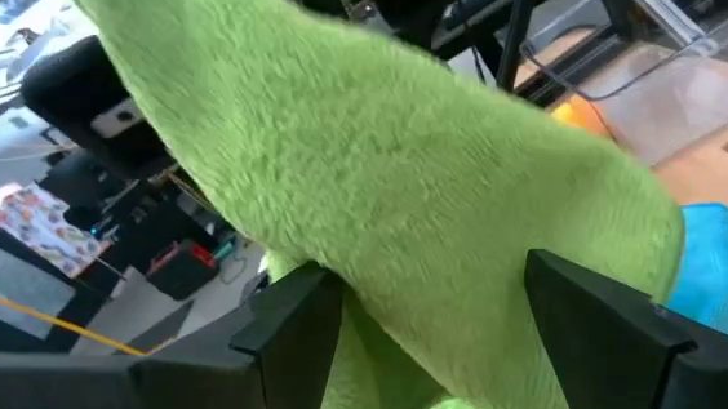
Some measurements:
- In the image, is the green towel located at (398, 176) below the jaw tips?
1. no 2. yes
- 1
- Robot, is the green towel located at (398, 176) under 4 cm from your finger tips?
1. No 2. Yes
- 2
